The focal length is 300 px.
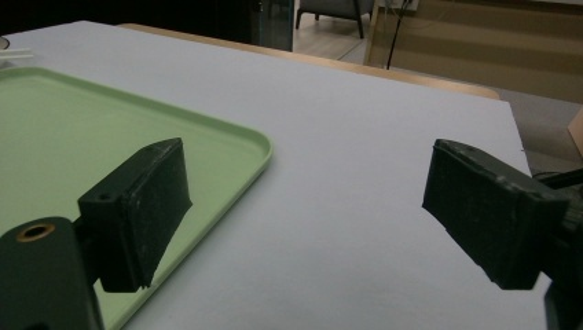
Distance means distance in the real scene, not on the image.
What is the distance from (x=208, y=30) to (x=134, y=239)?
57.02 inches

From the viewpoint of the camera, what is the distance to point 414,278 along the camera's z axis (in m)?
0.18

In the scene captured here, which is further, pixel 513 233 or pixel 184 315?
pixel 184 315

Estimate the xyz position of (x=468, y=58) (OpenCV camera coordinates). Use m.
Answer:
(0.803, -0.485, 1.336)

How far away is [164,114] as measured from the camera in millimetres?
310

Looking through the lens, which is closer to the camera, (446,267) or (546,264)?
(546,264)

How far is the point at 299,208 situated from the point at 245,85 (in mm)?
225

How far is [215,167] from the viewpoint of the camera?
0.812 feet

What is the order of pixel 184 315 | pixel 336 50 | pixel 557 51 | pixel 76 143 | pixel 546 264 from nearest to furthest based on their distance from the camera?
pixel 546 264
pixel 184 315
pixel 76 143
pixel 557 51
pixel 336 50

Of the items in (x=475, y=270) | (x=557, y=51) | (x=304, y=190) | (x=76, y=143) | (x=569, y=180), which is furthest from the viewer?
(x=557, y=51)

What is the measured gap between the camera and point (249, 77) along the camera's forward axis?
0.41 metres

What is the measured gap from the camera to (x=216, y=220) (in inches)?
7.84

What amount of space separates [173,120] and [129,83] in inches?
5.20

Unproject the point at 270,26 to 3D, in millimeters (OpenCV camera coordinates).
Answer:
(-118, -819, 1752)

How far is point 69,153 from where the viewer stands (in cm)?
25.7

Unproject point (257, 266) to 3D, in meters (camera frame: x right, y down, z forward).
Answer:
(-0.020, 0.061, 0.182)

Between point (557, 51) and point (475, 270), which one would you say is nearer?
point (475, 270)

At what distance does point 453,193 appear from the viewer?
0.09 metres

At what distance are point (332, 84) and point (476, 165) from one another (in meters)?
0.34

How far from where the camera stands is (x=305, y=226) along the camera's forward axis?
208mm

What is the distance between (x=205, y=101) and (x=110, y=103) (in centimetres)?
10.2

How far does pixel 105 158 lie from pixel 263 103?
174mm

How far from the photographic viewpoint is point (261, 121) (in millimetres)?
319
